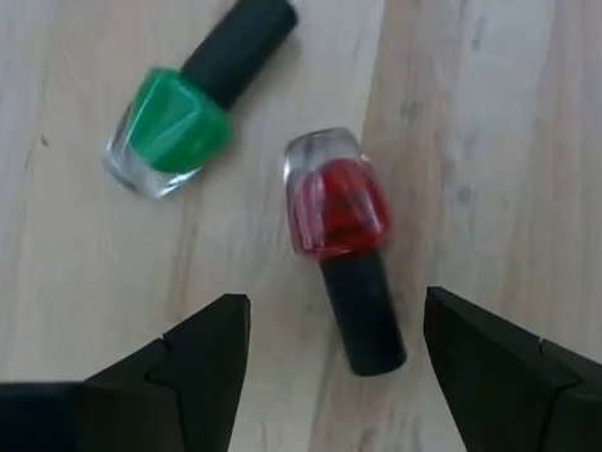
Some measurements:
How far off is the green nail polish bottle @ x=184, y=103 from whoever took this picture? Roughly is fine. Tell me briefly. 10 cm or so.
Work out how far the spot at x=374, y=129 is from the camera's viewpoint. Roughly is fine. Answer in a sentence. Its depth is about 12 cm.
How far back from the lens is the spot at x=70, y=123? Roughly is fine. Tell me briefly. 12 cm, roughly.
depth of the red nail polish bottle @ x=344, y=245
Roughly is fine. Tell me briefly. Roughly 10 cm.
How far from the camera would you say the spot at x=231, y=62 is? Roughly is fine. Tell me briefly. Looks like 11 cm.
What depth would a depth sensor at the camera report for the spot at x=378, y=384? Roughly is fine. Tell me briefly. 12 cm or so.
